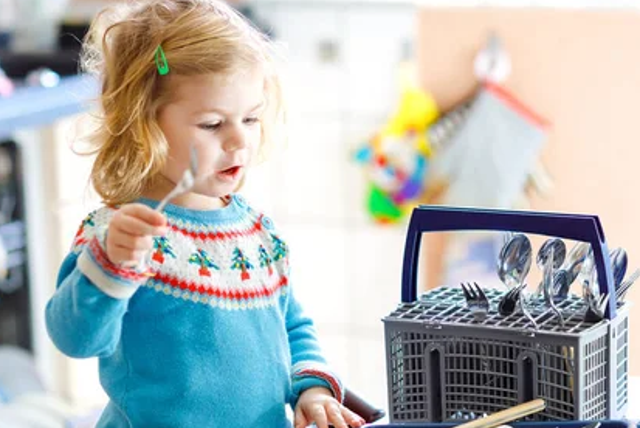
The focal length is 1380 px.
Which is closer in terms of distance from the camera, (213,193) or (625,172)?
(213,193)

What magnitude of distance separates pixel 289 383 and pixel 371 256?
197 centimetres

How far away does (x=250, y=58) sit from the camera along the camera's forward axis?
1.44 meters

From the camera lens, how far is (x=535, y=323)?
52.0 inches

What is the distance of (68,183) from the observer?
2.99m

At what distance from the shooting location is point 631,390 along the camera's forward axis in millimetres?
1541

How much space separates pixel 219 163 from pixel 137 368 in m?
0.23

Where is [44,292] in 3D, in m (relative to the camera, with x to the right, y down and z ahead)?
(-0.61, 0.17, 3.04)

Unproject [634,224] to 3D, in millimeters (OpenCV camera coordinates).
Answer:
(692, 22, 3054)

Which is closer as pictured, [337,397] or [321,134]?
[337,397]

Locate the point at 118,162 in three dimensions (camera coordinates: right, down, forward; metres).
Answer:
(-0.22, -0.06, 1.47)

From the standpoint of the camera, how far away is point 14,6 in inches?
135

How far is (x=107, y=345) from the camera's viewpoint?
53.6 inches

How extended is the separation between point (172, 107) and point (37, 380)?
160 centimetres

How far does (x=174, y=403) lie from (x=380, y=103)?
6.57 ft

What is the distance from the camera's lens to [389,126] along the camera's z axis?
10.6 feet

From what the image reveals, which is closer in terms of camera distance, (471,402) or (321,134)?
(471,402)

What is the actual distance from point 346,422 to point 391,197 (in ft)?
6.14

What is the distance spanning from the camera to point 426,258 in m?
3.31

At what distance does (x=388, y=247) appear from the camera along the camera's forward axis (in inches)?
135

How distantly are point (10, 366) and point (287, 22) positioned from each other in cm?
111
